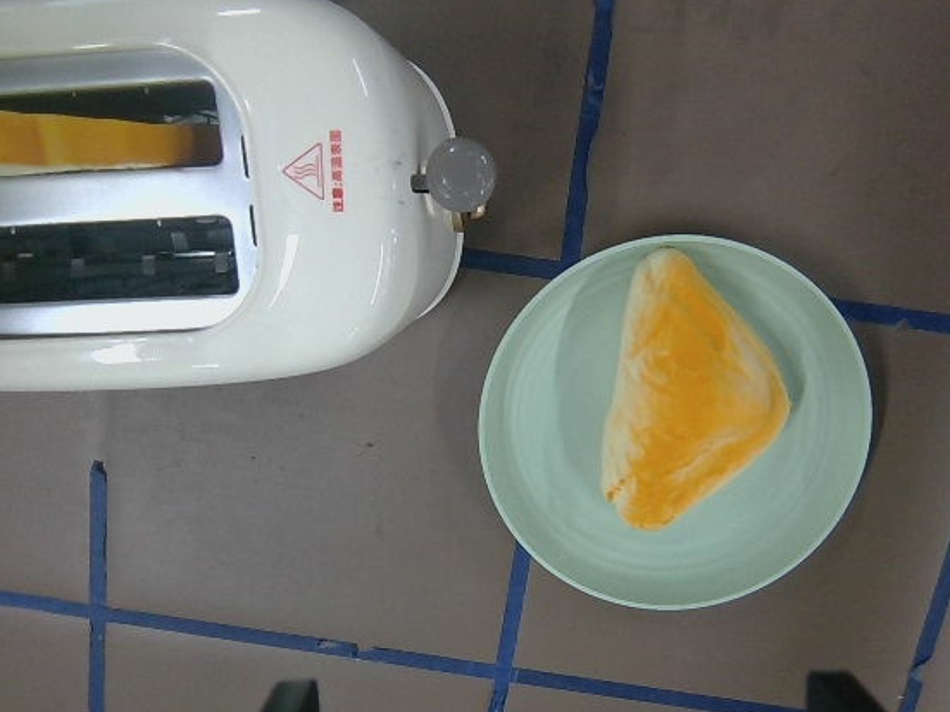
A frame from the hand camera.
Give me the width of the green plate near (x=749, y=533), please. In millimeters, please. 201
